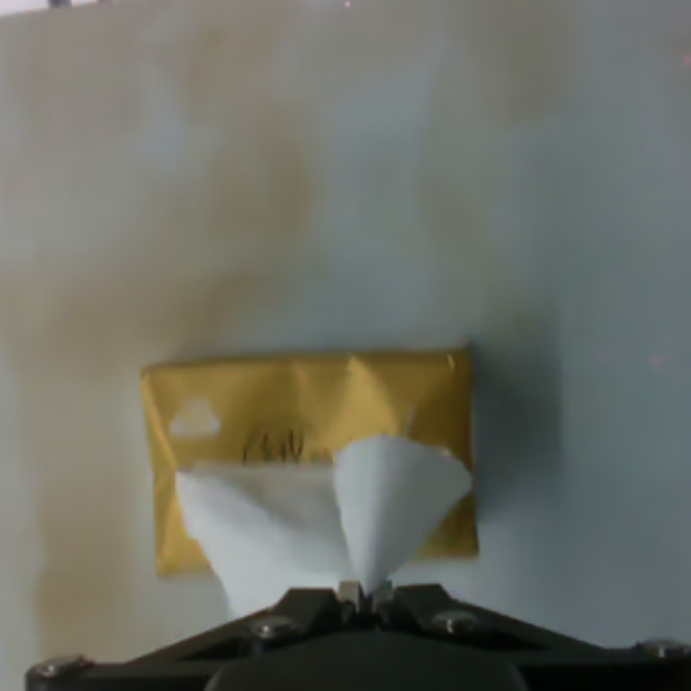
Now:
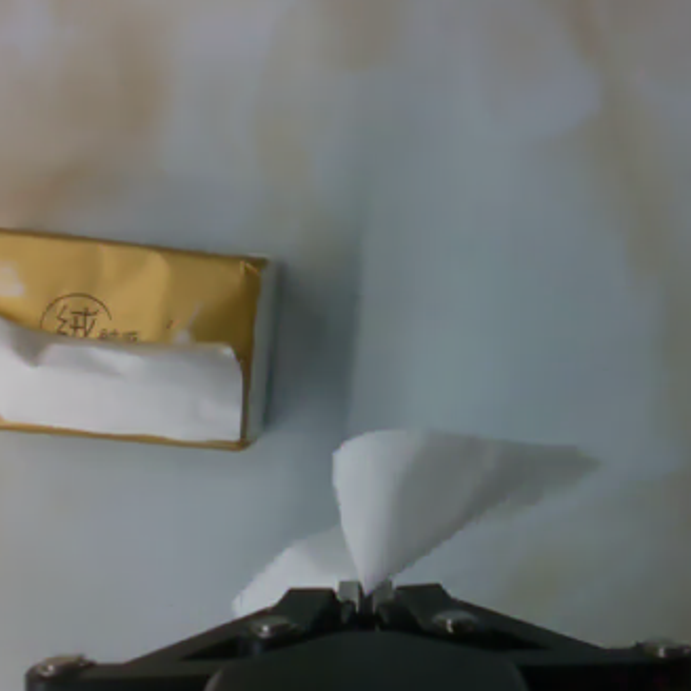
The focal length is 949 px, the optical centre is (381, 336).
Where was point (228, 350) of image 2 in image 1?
[446, 451]
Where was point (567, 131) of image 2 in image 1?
out of view
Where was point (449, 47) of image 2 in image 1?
[617, 77]
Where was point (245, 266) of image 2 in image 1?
[452, 361]
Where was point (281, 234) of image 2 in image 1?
[461, 309]
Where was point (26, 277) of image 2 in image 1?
[219, 409]
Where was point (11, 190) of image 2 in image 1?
[166, 309]
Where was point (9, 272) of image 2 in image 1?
[201, 407]
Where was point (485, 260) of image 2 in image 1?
[690, 301]
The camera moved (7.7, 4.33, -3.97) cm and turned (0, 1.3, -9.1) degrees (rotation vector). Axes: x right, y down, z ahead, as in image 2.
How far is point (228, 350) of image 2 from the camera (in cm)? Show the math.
In image 1: (446, 451)
Lens distortion: small
Without the rotation = (446, 451) rotated by (0, -1.3, 9.1) degrees = (406, 458)
Shift in x = 406 - 228 = 178 px
Pixels from centre = 406 - 381 = 25 px
Depth = (focal length · move right - pixels from centre · move ahead) / shift = (949 · 7.7 - 25 · (-3.97)) / 178 = (7307.3 - (-99.25)) / 178 = 7406.55 / 178 = 41.6 cm
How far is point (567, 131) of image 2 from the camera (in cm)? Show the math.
In image 1: out of view, so can't triangulate
Depth by eye ≈ 46.0 cm
